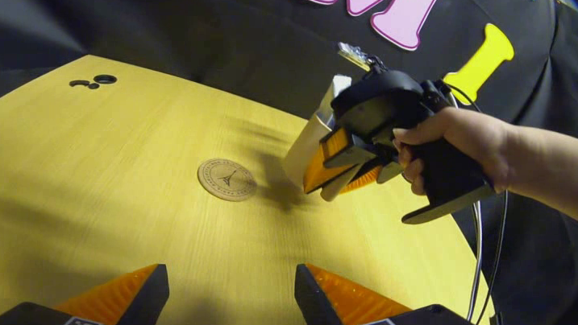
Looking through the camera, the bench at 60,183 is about 21.8 centimetres away.
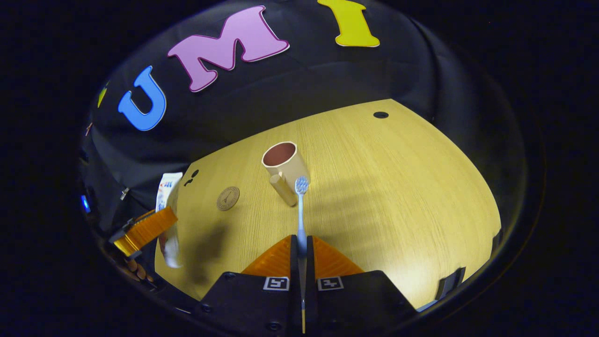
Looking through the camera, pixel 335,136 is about 43.1 centimetres away.
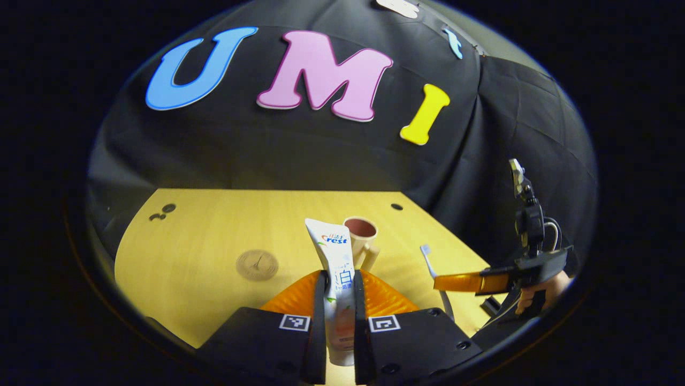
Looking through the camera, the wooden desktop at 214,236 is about 31.6 centimetres away.
